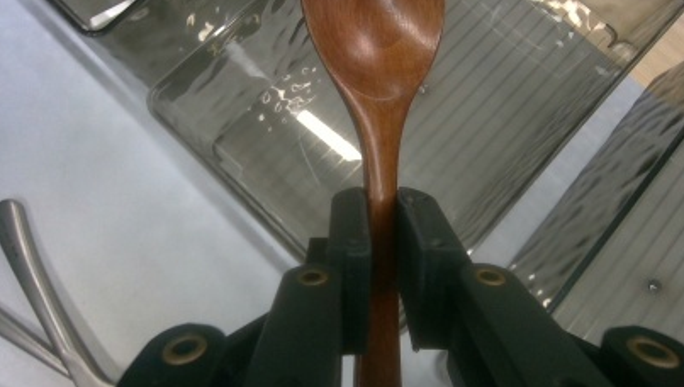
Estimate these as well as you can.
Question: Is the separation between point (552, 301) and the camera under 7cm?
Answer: no

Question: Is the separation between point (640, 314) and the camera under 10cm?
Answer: no

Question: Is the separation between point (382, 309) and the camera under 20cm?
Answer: yes

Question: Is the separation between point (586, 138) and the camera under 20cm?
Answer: no

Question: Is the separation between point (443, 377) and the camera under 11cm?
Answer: no

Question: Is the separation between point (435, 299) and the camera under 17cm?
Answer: yes

